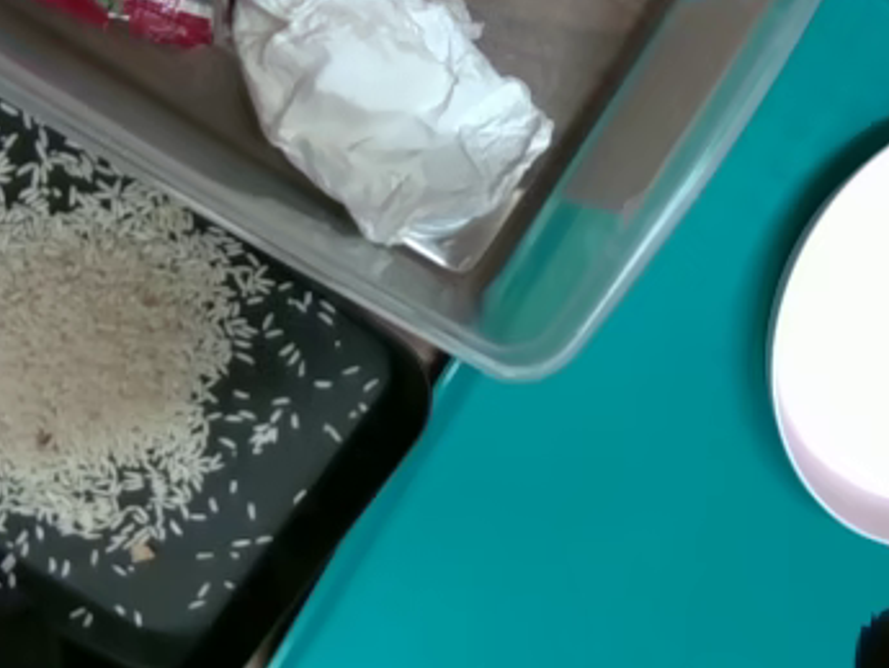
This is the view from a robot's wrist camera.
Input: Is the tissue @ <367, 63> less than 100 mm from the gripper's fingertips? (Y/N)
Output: N
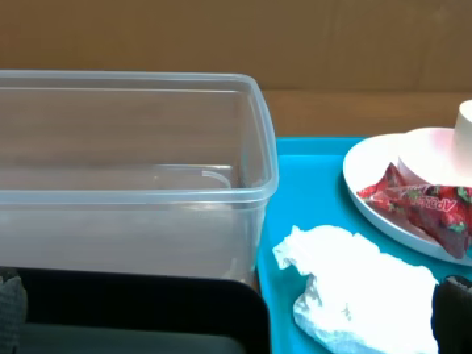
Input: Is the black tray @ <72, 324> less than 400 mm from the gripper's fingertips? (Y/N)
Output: Y
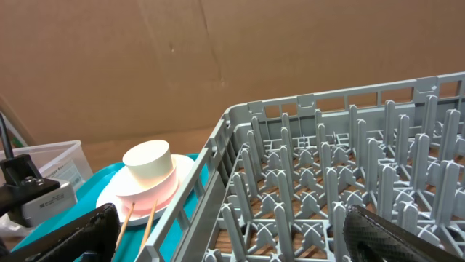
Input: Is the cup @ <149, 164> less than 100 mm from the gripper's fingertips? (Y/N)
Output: N
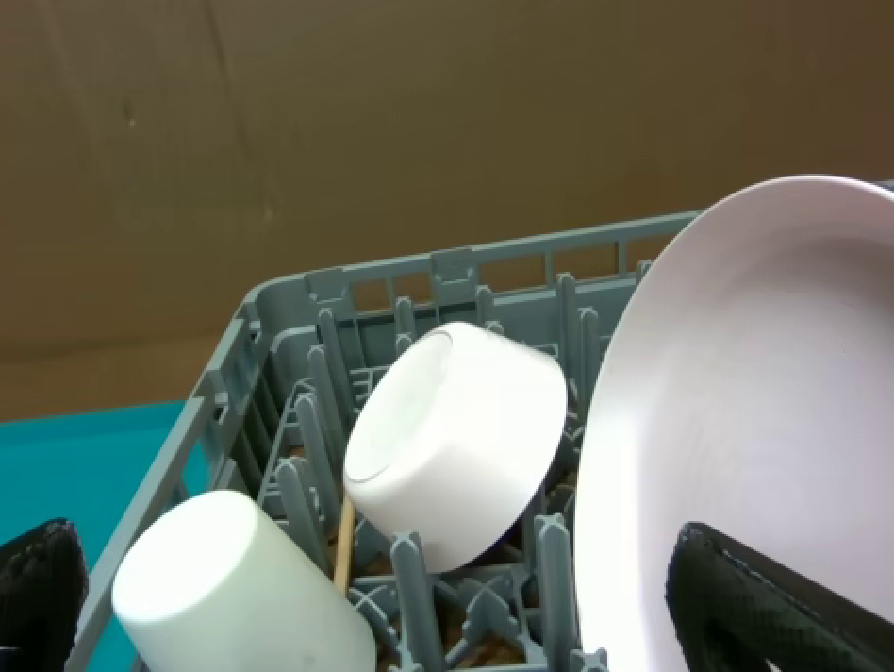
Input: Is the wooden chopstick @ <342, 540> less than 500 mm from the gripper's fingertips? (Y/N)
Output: Y
